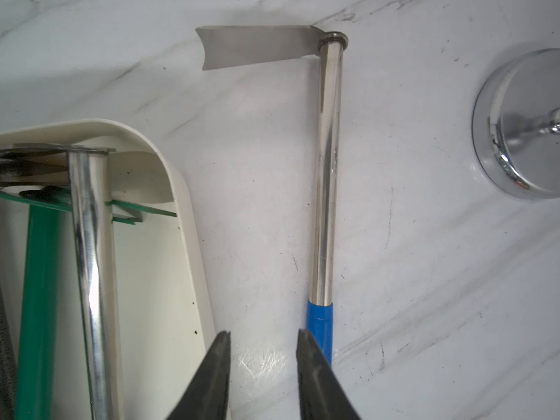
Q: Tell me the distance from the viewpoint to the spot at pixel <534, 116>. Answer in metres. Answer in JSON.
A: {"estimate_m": 0.264}
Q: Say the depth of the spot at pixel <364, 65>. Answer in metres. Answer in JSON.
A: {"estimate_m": 0.263}
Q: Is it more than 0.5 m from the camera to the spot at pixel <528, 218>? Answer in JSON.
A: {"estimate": false}
